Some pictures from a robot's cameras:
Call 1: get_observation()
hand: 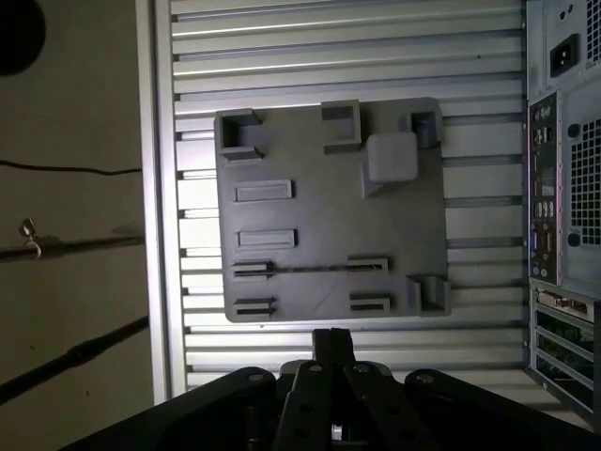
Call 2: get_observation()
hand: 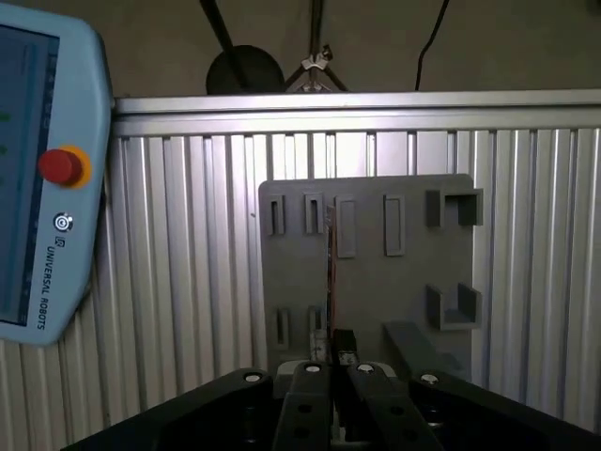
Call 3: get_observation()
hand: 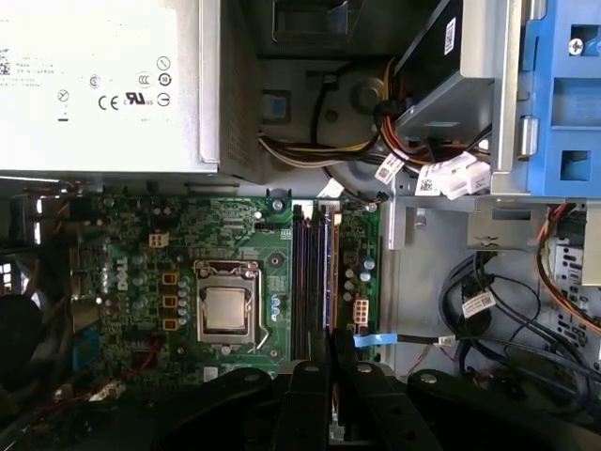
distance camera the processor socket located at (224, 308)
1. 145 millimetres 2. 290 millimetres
2.
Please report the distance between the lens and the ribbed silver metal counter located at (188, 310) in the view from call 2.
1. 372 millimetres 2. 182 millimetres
1.
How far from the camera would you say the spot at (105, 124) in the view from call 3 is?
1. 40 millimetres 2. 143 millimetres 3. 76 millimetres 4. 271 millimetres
2.
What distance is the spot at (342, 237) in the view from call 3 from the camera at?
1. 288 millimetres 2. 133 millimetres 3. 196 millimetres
1.
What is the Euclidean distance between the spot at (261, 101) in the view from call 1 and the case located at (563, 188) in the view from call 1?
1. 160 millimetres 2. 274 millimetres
2.
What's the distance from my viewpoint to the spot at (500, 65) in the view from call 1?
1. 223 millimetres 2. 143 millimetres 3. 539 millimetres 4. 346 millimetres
4.
